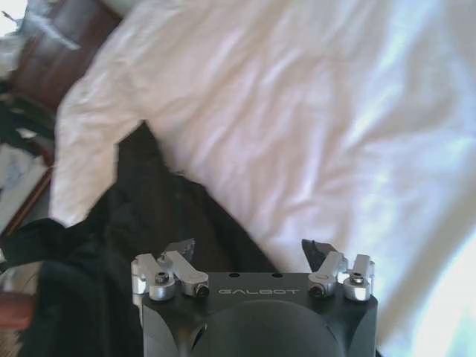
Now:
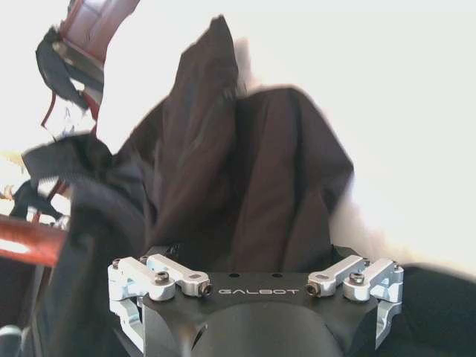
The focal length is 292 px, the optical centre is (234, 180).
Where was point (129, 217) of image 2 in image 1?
[87, 286]
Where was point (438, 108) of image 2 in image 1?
[265, 221]
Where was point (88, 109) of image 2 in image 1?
[38, 157]
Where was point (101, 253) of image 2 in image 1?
[64, 318]
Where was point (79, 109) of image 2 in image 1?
[28, 156]
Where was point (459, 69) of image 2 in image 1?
[274, 200]
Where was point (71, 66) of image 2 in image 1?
[20, 115]
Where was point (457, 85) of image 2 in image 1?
[273, 209]
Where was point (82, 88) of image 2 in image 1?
[31, 135]
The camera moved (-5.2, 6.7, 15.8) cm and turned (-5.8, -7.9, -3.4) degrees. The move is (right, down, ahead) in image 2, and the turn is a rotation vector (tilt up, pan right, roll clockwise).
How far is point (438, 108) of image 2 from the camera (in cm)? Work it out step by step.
Same point in image 1: (265, 221)
Lens distortion: small
Corrected for the turn = (265, 221) rotated by (5.8, 7.9, 3.4) degrees = (304, 195)
Parallax in x = 304 - 438 = -134 px
Pixels from centre = 304 - 234 = 70 px
Depth = (focal length * move right - pixels from centre * move ahead) / parallax = (292 * (-5.2) - 70 * 15.8) / (-134) = (-1518.4 - 1106) / (-134) = -2624.4 / (-134) = 19.6 cm
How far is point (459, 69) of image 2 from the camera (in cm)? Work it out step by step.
Same point in image 1: (274, 200)
Lens distortion: small
Corrected for the turn = (274, 200) rotated by (5.8, 7.9, 3.4) degrees = (316, 174)
Parallax in x = 316 - 459 = -143 px
Pixels from centre = 316 - 234 = 82 px
Depth = (focal length * move right - pixels from centre * move ahead) / parallax = (292 * (-5.2) - 82 * 15.8) / (-143) = (-1518.4 - 1295.6) / (-143) = -2814 / (-143) = 19.7 cm
